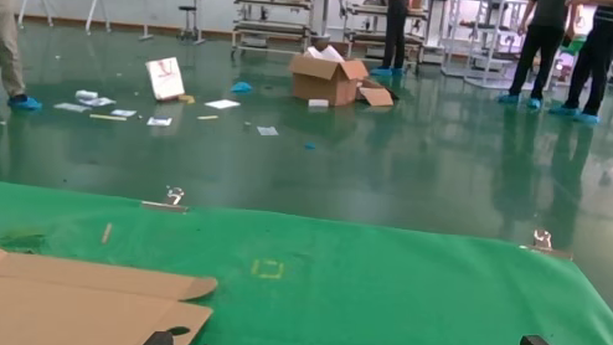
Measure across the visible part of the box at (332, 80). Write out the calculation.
Real span ≈ 58.4 cm
Endpoints: (293, 77), (356, 83)
Span in the image = sqrt((356 - 293)^2 + (83 - 77)^2) = 63 px
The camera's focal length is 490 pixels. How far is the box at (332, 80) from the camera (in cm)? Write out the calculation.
Depth = focal length * real span / span in the image = 490 * 58.4 / 63 = 454.2 cm
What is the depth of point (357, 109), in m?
4.318
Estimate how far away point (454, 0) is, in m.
5.611
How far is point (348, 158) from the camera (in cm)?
325.4
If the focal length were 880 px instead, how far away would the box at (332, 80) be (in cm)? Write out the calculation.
Depth = focal length * real span / span in the image = 880 * 58.4 / 63 = 815.7 cm
